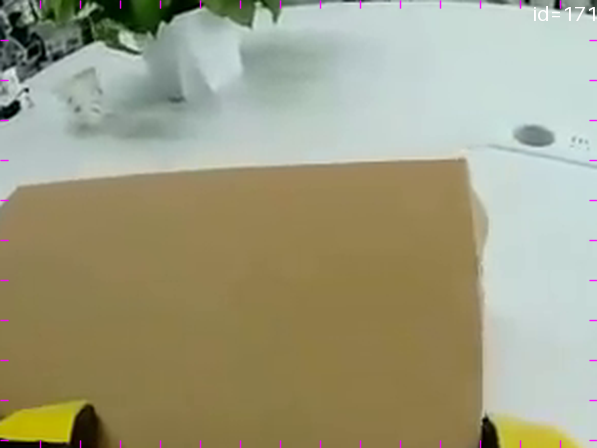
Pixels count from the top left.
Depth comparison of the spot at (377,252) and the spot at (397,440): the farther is the spot at (377,252).
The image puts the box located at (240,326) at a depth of 13 cm.
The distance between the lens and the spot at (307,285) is 13 cm.
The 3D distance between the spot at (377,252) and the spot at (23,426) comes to 12 cm.
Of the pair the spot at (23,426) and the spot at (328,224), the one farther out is the spot at (328,224).
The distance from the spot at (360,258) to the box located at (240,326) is 4 cm.
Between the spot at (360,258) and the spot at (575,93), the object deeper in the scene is the spot at (575,93).
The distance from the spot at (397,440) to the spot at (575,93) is 48 cm.
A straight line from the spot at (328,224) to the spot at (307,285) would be 3 cm long.
